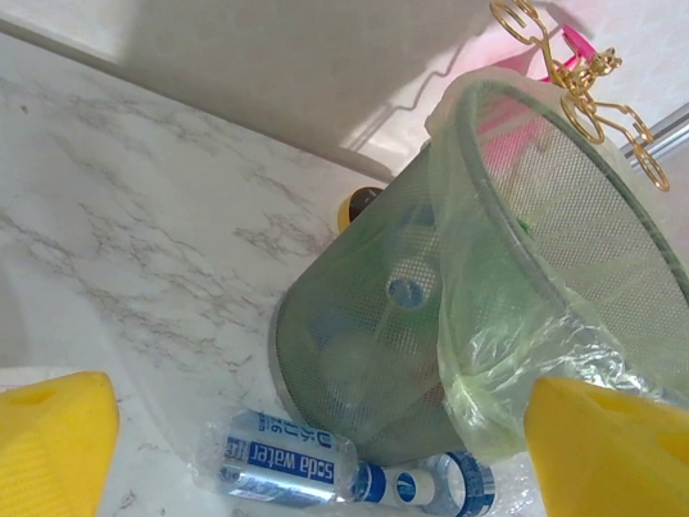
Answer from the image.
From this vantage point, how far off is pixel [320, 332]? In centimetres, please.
Looks like 42.3 centimetres.
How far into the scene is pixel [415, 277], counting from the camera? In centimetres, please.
Looks like 34.0 centimetres.
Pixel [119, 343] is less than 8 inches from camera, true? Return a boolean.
False
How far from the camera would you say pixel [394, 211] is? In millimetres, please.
I'd say 368 millimetres.
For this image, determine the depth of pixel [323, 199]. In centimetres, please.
It's roughly 65.2 centimetres from the lens.
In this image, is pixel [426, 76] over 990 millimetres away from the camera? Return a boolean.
False
